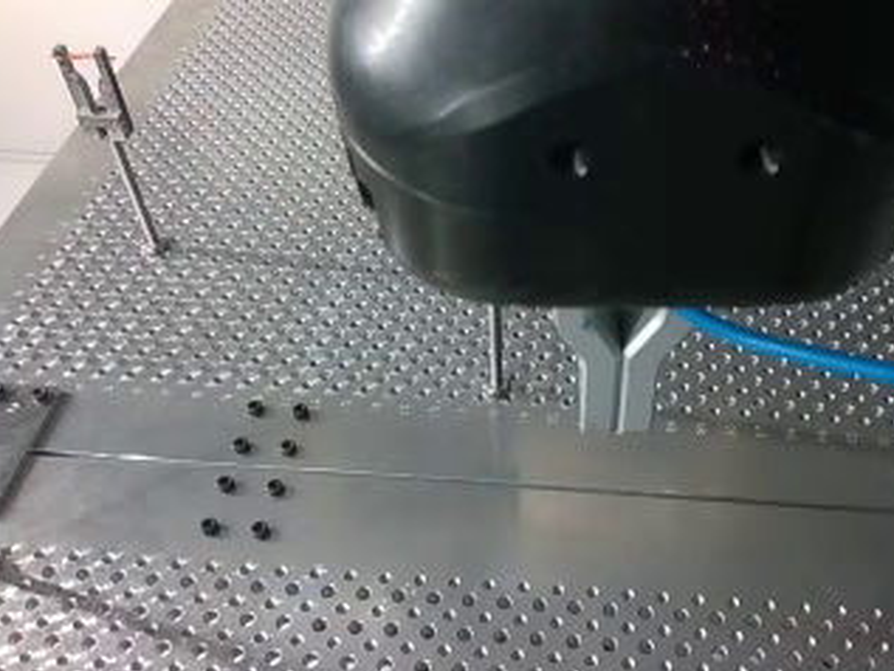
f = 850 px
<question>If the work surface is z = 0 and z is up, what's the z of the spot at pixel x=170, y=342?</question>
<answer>0.0 in.</answer>
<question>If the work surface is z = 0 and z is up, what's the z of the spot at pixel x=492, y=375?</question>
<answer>0.6 in.</answer>
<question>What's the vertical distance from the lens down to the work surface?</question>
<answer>17.9 in.</answer>
